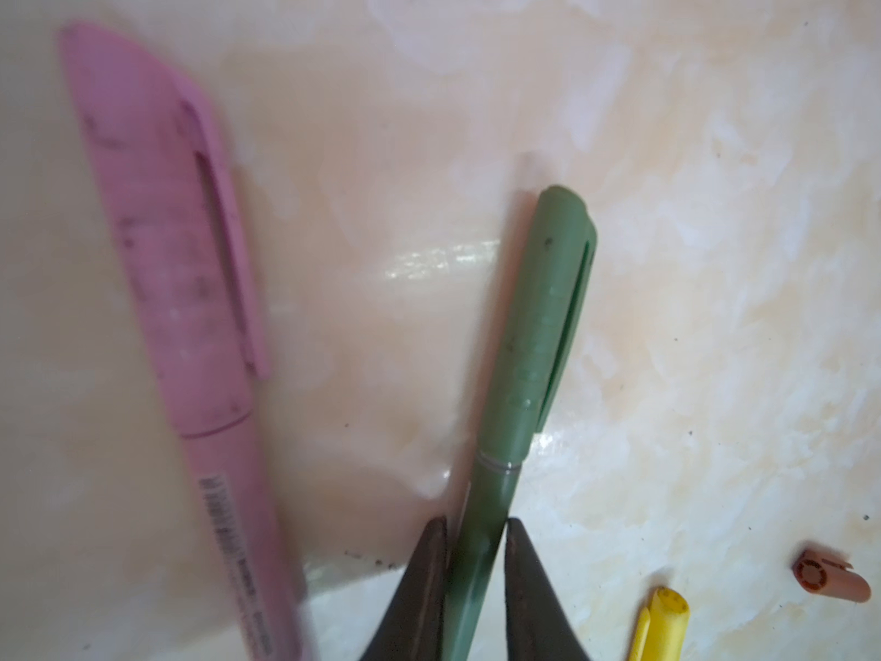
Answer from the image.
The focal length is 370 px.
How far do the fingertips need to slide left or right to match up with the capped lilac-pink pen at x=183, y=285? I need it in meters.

left 0.046 meters

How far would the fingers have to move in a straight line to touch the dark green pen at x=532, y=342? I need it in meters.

0.050 meters

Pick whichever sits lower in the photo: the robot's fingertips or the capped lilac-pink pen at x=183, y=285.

the robot's fingertips

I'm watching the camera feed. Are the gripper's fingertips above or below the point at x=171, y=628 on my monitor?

above

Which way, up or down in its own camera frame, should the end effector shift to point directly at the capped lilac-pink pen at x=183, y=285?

up

